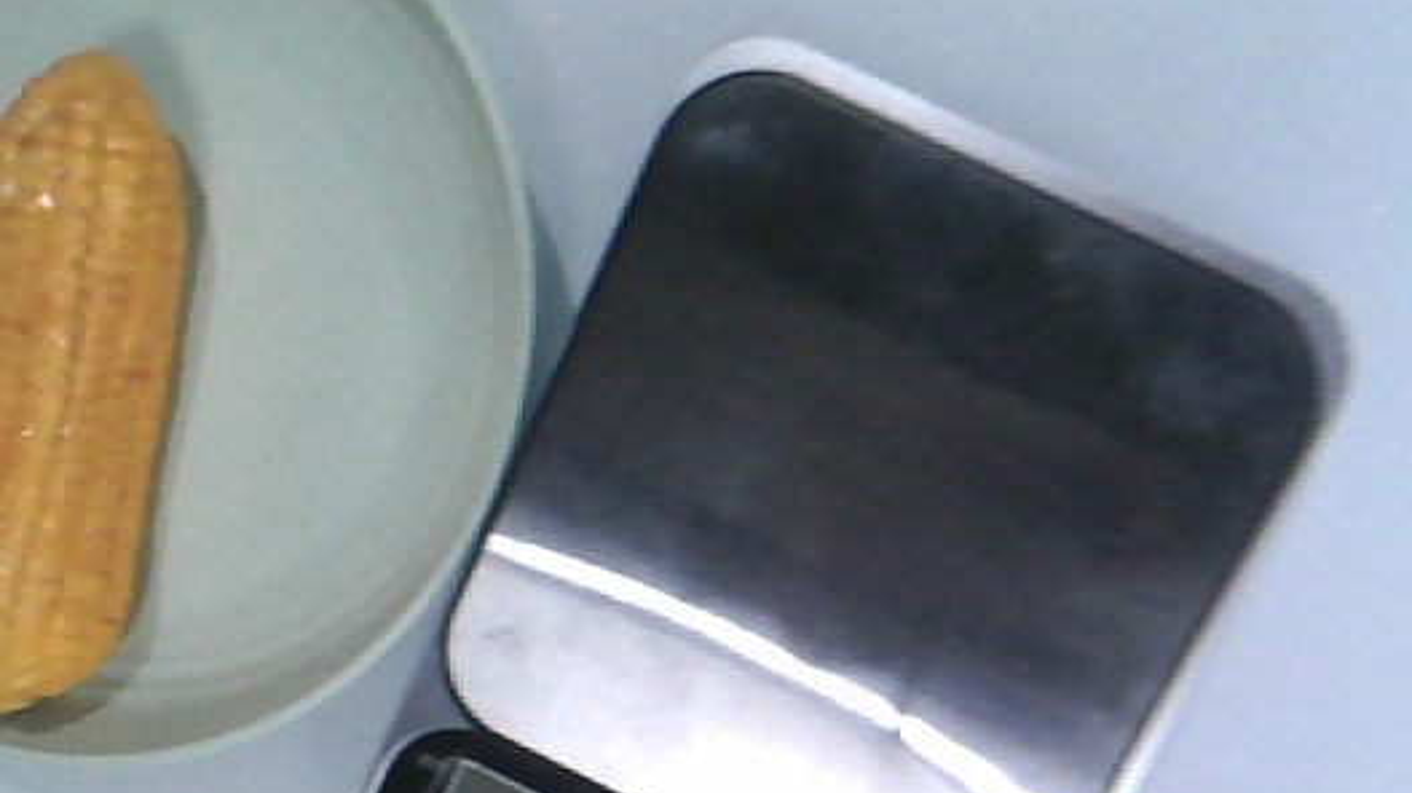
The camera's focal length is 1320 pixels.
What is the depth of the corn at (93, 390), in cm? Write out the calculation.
True size ≈ 12.9 cm
Edge pixels: (93, 52), (93, 673)
Size in the image = 673 - 52 = 621 px
Distance from the camera = focal length · true size / size in the image = 1320 · 12.9 / 621 = 27.4 cm
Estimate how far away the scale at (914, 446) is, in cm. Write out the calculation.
True size ≈ 13.5 cm
Edge pixels: (521, 453), (1141, 763)
Size in the image = √((1141 - 521)² + (763 - 453)²) = 693 px
Distance from the camera = focal length · true size / size in the image = 1320 · 13.5 / 693 = 25.7 cm
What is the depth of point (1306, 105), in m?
0.27
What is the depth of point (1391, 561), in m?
0.28
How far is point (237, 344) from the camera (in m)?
0.30
